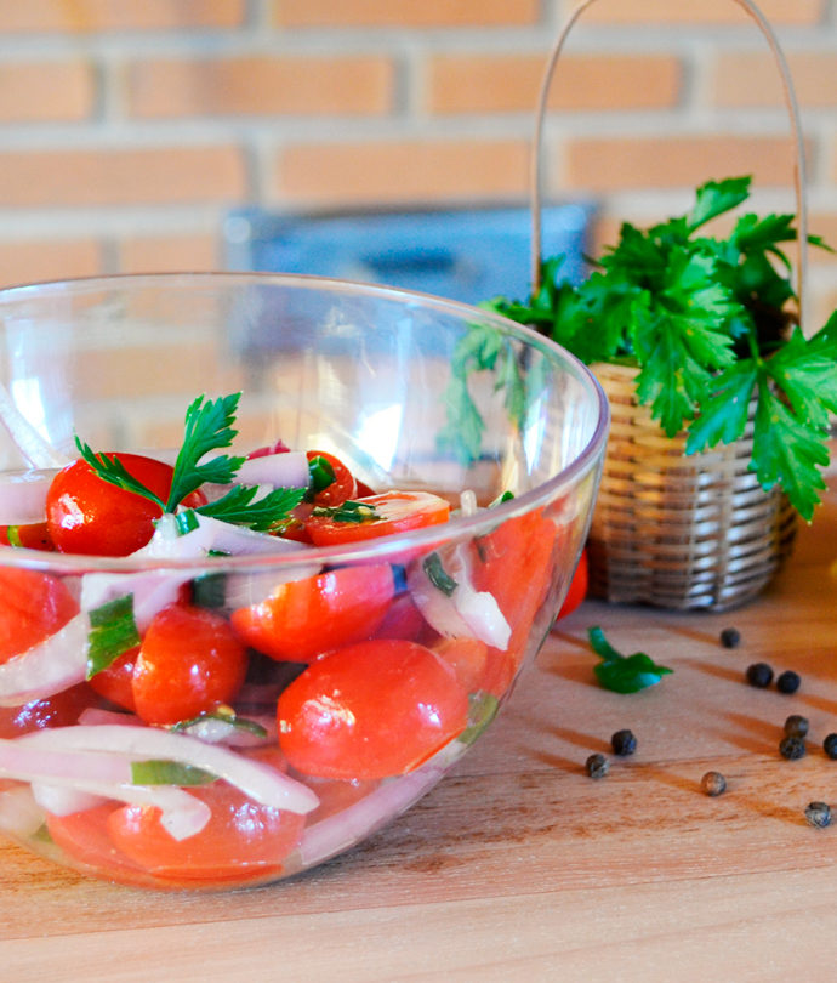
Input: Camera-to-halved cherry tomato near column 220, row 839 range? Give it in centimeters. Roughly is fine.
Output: ~36 centimeters
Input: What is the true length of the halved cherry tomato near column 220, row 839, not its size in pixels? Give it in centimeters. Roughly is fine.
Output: ~4 centimeters
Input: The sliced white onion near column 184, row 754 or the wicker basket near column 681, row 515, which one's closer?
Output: the sliced white onion
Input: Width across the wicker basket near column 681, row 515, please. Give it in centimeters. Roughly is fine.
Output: ~8 centimeters
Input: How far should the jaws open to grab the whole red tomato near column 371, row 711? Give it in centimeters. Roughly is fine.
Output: ~3 centimeters
